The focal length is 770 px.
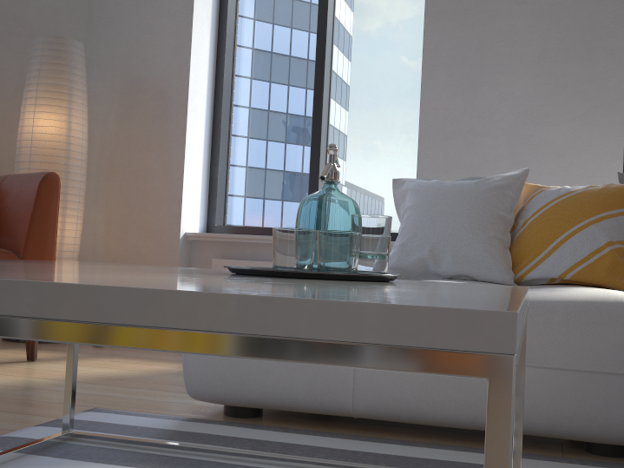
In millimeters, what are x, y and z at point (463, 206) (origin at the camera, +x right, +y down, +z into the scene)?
(538, -98, 2703)

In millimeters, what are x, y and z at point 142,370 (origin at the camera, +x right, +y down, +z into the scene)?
(-683, 551, 3144)

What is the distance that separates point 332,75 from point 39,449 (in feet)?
10.6

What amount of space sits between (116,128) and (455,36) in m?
1.96

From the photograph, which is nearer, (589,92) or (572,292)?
(572,292)

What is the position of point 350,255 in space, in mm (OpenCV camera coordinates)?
(66, 37, 1323)

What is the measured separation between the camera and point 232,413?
230cm

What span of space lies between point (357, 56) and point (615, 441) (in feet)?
10.1

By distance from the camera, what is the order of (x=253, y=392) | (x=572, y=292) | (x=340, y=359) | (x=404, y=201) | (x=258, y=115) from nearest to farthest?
(x=340, y=359), (x=572, y=292), (x=253, y=392), (x=404, y=201), (x=258, y=115)

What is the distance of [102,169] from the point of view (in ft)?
14.6

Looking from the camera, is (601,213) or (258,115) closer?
(601,213)

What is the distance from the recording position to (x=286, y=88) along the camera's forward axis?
4650 millimetres

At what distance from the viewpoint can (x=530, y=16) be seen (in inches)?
150

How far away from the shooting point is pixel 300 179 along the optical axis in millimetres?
4597

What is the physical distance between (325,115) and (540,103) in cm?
129

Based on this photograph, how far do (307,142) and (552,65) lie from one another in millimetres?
1499

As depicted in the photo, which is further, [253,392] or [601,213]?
[601,213]

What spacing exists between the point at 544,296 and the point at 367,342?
5.02ft

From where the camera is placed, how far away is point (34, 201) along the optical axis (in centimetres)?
322

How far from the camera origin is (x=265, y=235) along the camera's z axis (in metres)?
4.51

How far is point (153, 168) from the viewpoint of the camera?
4353mm

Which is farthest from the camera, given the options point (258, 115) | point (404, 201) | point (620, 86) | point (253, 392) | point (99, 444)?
point (258, 115)

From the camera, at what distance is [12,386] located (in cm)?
265
